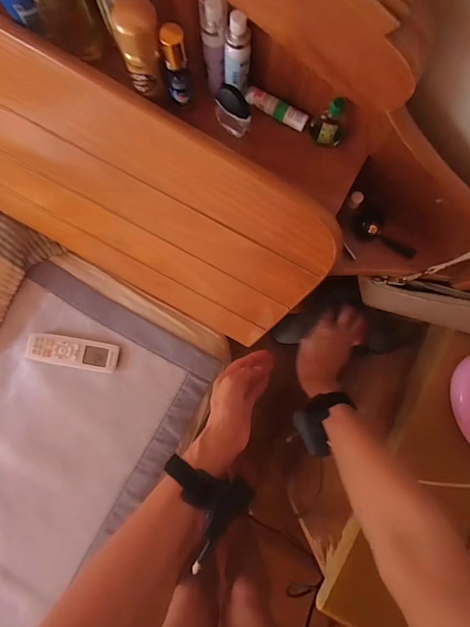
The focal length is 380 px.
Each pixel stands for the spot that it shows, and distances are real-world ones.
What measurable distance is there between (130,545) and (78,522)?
0.388 metres

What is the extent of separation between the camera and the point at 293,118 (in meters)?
0.367

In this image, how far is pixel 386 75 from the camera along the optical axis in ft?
0.862

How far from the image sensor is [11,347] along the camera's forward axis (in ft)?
2.292

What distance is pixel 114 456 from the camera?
69.9cm

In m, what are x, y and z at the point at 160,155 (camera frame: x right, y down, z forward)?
(-0.076, -0.160, 0.383)

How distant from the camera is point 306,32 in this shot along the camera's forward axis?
0.264 m

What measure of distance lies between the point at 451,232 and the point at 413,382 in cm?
25.1

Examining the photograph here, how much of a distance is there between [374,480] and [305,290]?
21.8 cm

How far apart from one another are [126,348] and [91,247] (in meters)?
0.192

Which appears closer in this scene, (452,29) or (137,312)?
(452,29)

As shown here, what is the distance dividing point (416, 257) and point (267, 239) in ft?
0.655

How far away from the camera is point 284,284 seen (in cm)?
46.0

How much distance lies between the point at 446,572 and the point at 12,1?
0.610 metres

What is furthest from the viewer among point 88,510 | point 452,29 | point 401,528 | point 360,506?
point 88,510

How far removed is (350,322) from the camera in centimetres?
59.4

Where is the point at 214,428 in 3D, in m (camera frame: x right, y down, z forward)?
(-0.024, 0.137, 0.449)

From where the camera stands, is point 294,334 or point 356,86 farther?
point 294,334

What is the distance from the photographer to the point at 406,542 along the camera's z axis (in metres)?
0.338

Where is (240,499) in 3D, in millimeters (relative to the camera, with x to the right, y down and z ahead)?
(7, 227, 462)

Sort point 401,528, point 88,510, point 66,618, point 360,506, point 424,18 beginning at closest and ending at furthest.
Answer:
point 424,18
point 66,618
point 401,528
point 360,506
point 88,510

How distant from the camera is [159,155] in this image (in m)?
0.384
